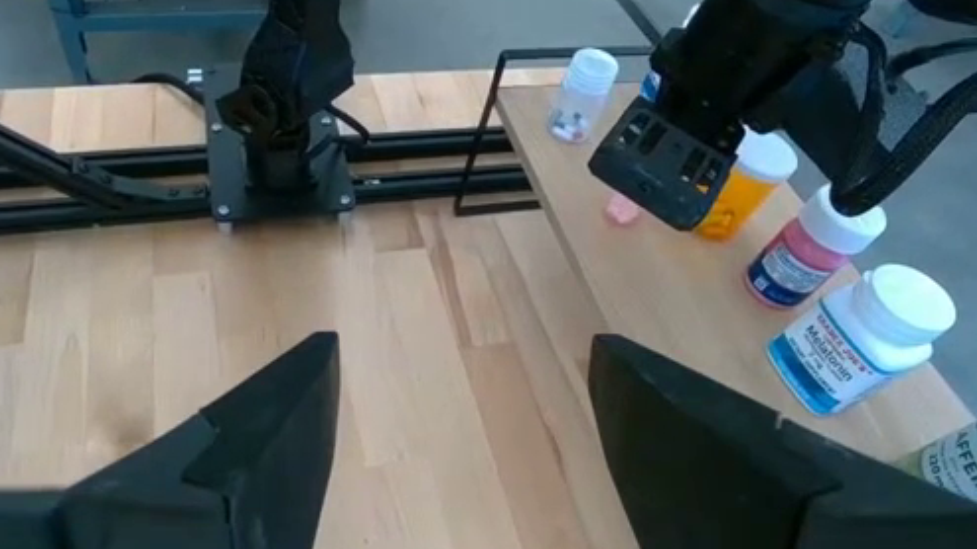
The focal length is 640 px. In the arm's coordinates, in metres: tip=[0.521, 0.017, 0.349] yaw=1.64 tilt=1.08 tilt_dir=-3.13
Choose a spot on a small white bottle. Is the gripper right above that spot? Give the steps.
Small white bottle: pixel (581, 103)
Where the gripper would land: below the image
Error right in the image: about 0.133 m
Error up in the image: about 0.324 m
Image right, in the arm's axes = (cos(yaw), sin(yaw)) = (cos(1.64), sin(1.64)) = (-0.069, 0.998)
Image up, in the arm's axes = (-sin(yaw), cos(yaw)) = (-0.998, -0.069)
Move = error right * image right + error up * image up = 0.133 * (-0.069, 0.998) + 0.324 * (-0.998, -0.069) = (-0.333, 0.110) m
Goal = tip + move = (0.521, 0.017) + (-0.333, 0.110) = (0.188, 0.127) m
Length of the move = sqrt((-0.333)^2 + 0.110^2) = 0.351 m
Lined up (within 0.02 m)? 0.351 >= 0.02, so no
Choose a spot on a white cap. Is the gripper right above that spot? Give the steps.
White cap: pixel (839, 232)
Where the gripper would land: below the image
Error right in the image: about 0.243 m
Error up in the image: about 0.180 m
Image right, in the arm's axes = (cos(yaw), sin(yaw)) = (cos(1.64), sin(1.64)) = (-0.069, 0.998)
Image up, in the arm's axes = (-sin(yaw), cos(yaw)) = (-0.998, -0.069)
Move = error right * image right + error up * image up = 0.243 * (-0.069, 0.998) + 0.180 * (-0.998, -0.069) = (-0.196, 0.230) m
Goal = tip + move = (0.521, 0.017) + (-0.196, 0.230) = (0.325, 0.247) m
Length of the move = sqrt((-0.196)^2 + 0.230^2) = 0.302 m
Lined up (within 0.02 m)? 0.302 >= 0.02, so no
